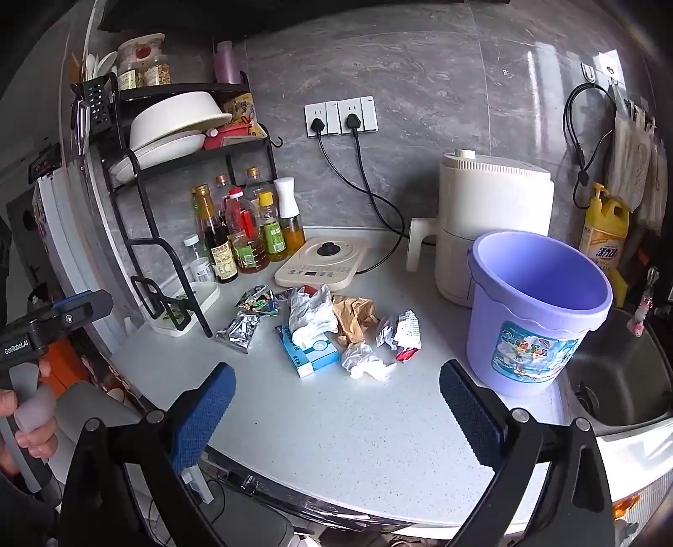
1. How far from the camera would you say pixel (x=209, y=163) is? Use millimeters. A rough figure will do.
615 mm
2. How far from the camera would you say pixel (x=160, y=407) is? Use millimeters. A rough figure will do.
312 mm
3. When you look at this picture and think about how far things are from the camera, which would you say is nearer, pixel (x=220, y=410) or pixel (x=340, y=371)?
pixel (x=220, y=410)
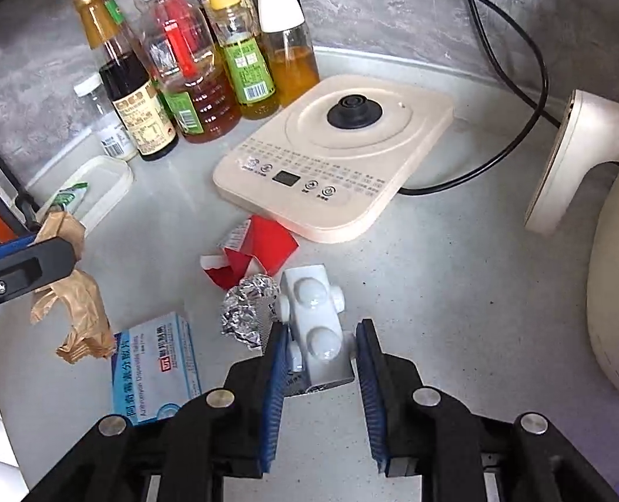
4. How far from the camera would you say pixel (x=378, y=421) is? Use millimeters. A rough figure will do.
77 mm
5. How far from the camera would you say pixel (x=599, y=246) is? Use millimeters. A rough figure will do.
192 mm
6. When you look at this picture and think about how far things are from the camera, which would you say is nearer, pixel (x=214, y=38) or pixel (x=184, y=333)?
pixel (x=184, y=333)
